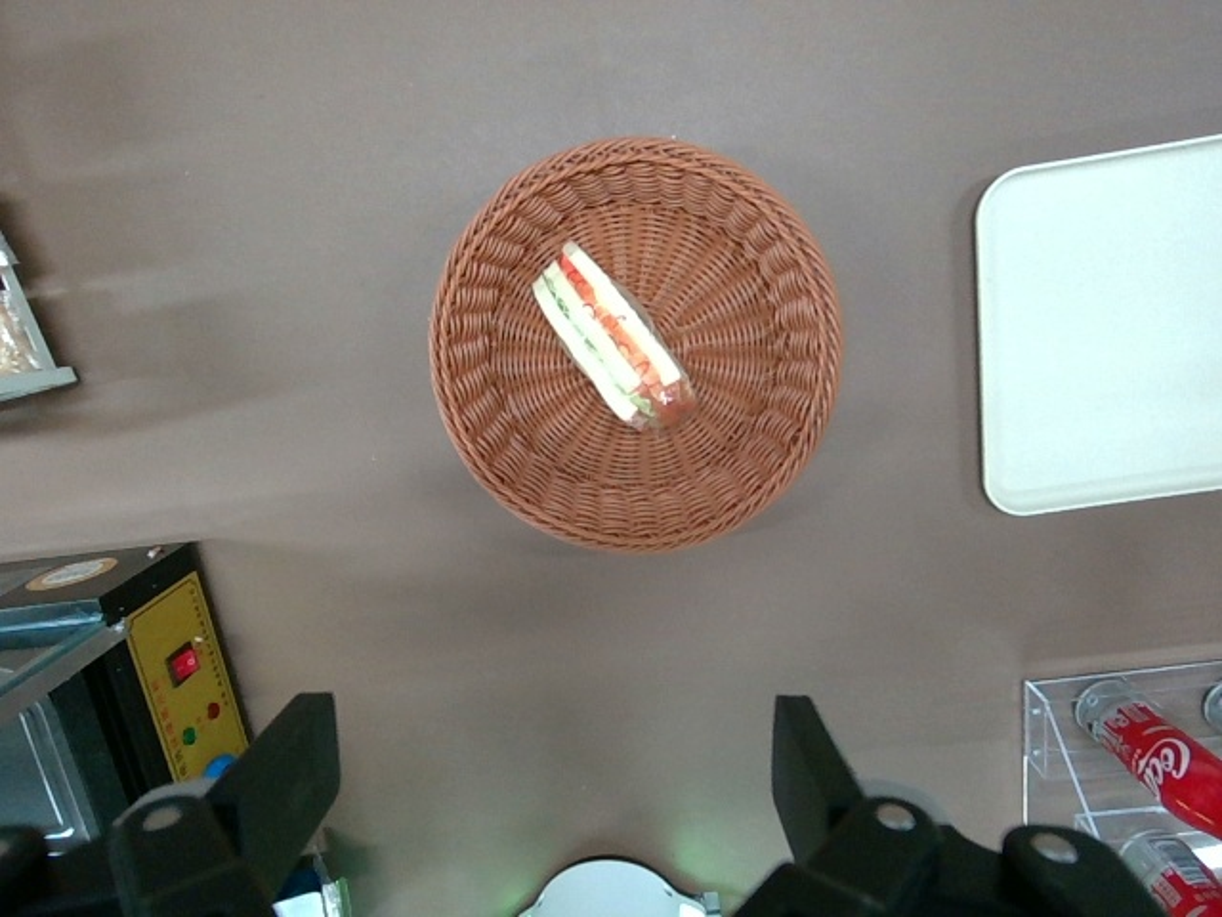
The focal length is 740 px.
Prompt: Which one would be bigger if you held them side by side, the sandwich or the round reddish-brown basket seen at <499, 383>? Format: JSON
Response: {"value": "round reddish-brown basket"}

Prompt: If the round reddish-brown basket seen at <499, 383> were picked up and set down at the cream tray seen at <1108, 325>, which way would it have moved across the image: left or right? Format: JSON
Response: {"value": "right"}

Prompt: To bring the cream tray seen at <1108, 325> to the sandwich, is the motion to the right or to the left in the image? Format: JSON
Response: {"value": "left"}

